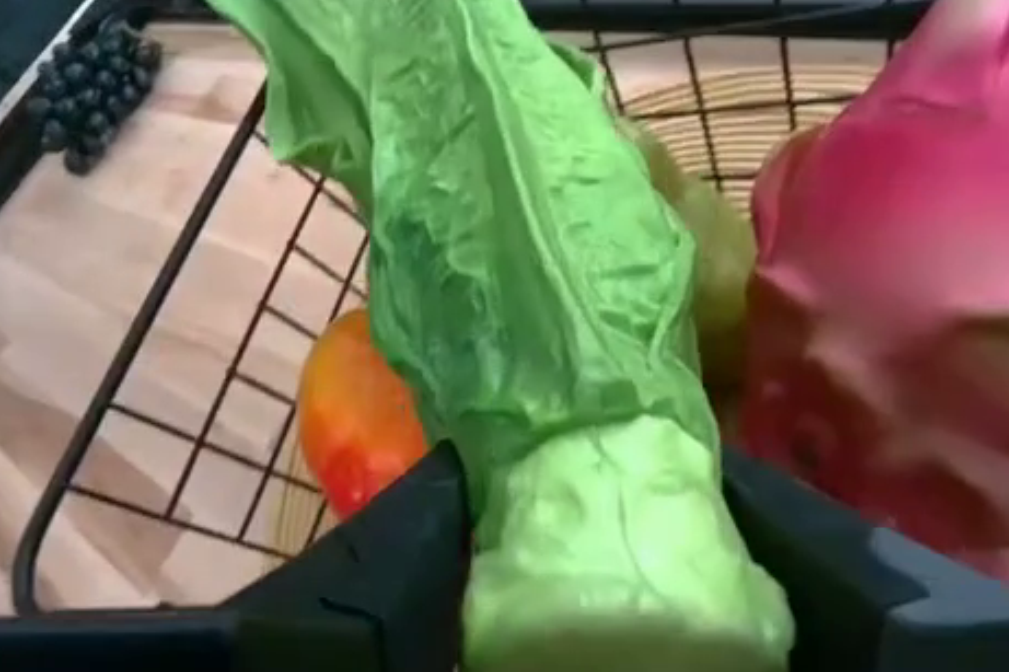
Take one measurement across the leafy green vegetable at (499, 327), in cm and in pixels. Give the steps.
Physical size: about 4.6 cm
Endpoints: (394, 367), (695, 254)
Apparent size = sqrt((695 - 394)^2 + (367 - 254)^2) = 322 px
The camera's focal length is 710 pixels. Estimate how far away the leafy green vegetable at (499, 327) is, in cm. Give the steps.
Distance = focal length * physical size / apparent size = 710 * 4.6 / 322 = 10.1 cm
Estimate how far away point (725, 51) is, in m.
0.344
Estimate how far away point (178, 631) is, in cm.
3.5
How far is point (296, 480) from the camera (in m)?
0.326
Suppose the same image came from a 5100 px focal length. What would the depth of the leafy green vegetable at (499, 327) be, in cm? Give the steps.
Distance = focal length * physical size / apparent size = 5100 * 4.6 / 322 = 72.9 cm
